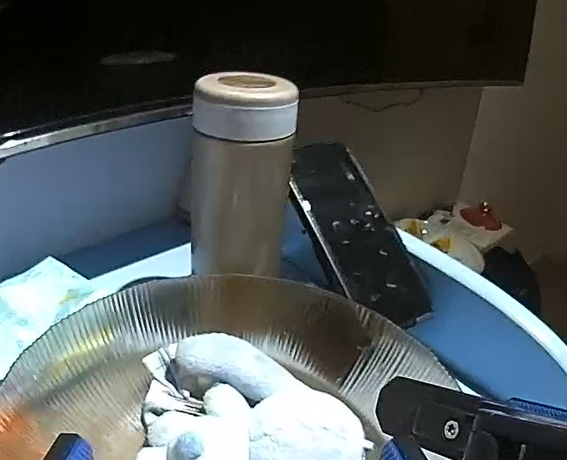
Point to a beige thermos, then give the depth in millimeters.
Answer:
(244, 176), 338 millimeters

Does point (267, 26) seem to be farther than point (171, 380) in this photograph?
Yes

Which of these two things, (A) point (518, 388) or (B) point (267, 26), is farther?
(B) point (267, 26)

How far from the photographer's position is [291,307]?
1.214ft

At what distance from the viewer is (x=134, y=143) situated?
501mm

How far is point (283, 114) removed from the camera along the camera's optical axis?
0.324 meters

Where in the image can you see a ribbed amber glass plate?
(305, 310)

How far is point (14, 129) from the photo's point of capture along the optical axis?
301mm

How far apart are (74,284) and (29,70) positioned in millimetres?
157

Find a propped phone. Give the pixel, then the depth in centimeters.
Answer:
(359, 235), 39.4 centimeters

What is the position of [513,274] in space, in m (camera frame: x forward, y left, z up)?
(1.314, -0.633, -0.104)

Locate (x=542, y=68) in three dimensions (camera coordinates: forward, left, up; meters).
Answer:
(1.220, -0.696, 0.454)

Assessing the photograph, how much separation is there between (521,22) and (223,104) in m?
0.724

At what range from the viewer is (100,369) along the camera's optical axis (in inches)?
12.80

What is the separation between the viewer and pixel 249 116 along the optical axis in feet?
1.034

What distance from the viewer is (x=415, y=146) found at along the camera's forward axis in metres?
0.901

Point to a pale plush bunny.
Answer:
[261,435]

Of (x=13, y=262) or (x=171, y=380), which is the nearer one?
(x=171, y=380)

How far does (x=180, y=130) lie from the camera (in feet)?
1.760

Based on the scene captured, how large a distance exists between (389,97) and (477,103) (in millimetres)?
369

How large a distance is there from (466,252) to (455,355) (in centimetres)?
55.0
